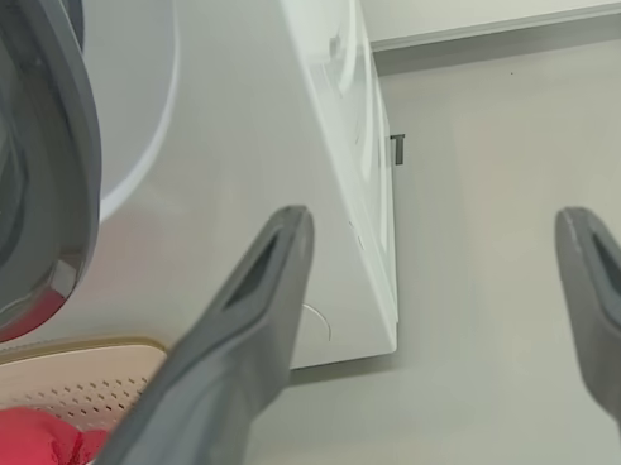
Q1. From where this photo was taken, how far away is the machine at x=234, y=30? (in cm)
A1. Approx. 37.3 cm.

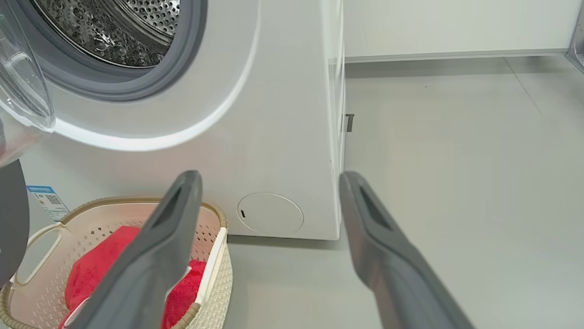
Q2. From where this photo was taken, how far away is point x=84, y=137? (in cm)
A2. Approx. 49.1 cm.

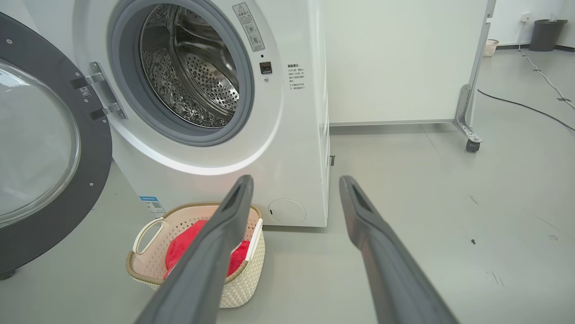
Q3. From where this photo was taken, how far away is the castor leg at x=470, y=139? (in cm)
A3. Approx. 81.5 cm.

